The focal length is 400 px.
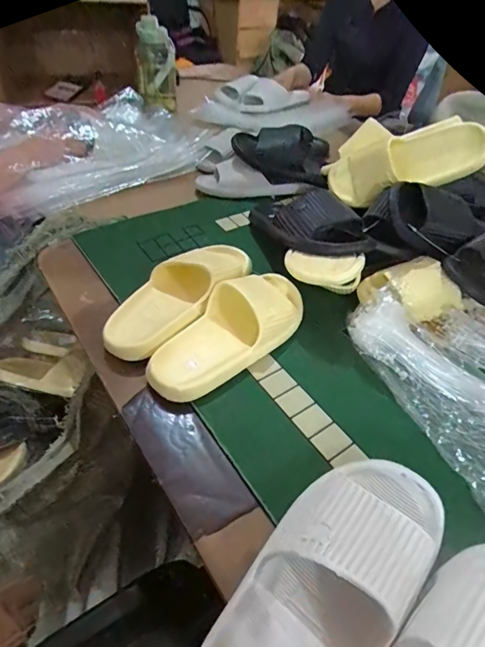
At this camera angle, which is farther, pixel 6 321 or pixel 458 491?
pixel 6 321

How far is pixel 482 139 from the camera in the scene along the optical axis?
626 millimetres

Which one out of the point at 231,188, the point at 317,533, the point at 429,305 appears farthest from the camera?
the point at 231,188

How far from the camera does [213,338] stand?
0.505 metres

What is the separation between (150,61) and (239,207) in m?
0.682

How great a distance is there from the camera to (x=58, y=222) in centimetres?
71.1

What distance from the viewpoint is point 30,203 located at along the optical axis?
79.3 cm

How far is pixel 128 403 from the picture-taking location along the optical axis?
1.525 ft

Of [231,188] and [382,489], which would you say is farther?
[231,188]

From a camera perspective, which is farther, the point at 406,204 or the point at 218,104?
the point at 218,104

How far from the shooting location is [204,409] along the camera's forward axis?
457mm

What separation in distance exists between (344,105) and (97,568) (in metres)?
1.396

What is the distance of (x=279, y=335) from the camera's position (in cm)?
51.8

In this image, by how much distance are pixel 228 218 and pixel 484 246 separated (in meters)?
0.430

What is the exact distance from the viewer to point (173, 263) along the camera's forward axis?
552 mm

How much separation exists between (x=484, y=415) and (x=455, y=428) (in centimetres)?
3.7

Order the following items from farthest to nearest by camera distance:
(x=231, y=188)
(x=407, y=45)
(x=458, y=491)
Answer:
(x=407, y=45) > (x=231, y=188) > (x=458, y=491)

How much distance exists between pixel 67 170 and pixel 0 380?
43.8cm

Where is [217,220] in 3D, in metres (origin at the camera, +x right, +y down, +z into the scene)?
(-0.048, -0.193, 0.756)

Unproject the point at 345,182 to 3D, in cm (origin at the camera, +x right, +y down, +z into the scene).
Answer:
(19.3, -26.4, 75.3)

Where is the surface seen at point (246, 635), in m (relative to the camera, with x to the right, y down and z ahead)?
(0.003, 0.232, 0.299)

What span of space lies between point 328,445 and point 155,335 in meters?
0.237

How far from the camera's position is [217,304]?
53.4 centimetres
